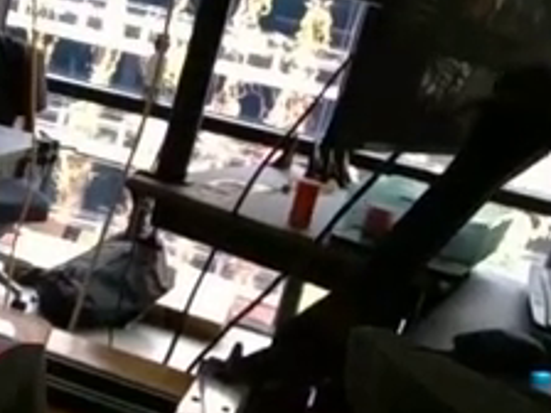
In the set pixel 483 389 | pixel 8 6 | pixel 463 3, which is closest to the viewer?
pixel 483 389

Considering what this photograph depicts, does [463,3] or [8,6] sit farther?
[8,6]

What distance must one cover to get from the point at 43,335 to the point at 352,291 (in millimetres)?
293

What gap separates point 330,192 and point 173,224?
270mm

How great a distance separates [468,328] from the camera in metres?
1.12

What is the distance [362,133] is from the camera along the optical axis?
44.34 inches

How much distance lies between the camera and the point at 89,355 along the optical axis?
0.84m

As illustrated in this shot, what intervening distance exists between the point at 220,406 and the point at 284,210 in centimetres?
44.6

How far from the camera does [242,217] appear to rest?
1.11m

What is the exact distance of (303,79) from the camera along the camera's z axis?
10.951 ft

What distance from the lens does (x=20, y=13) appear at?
10.722 feet

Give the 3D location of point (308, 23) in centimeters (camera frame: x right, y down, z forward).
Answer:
(11.6, -73.0, 329.6)

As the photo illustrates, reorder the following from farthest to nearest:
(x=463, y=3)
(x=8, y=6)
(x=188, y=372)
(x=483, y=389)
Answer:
1. (x=8, y=6)
2. (x=463, y=3)
3. (x=188, y=372)
4. (x=483, y=389)

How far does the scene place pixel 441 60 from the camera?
114.7cm

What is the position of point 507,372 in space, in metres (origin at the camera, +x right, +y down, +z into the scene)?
(0.275, 0.204, 1.045)

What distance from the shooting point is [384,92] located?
3.599 feet

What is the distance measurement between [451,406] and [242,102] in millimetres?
3313

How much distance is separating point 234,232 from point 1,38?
2356 mm

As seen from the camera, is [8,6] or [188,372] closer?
[188,372]

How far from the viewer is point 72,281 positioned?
3058 millimetres

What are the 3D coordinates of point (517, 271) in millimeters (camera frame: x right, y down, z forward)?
(396, 112, 1453)

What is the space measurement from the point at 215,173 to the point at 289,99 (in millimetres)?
2061
